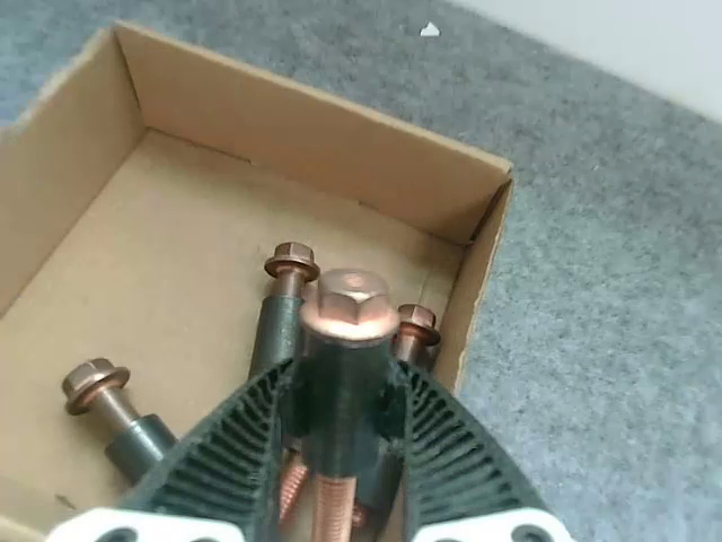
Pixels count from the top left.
[request] What's the range from the camera to the open brown cardboard box @ (305, 125)? No need to be exact.
[reply] About 188 millimeters from the camera.
[request] Straight-line distance, the open brown cardboard box @ (305, 125) to the copper bolt @ (348, 306)? No need to be exact.
[reply] It's about 108 millimeters.
[request] Which is closer to where the photo was taken from, the spot at pixel (542, 337) or the copper bolt @ (348, 306)?
[reply] I'd say the copper bolt @ (348, 306).
[request] Give me the depth of the spot at pixel (364, 452). No need to be exact.
[reply] Depth: 114 millimeters.
[request] Can you tell how much farther the camera is from the spot at pixel (697, 195) than from the spot at pixel (137, 271)? No need to be exact.
[reply] Depth difference is 55 millimeters.
[request] distance from camera to the spot at pixel (220, 59)? No need to be exact.
[reply] Roughly 178 millimeters from the viewpoint.
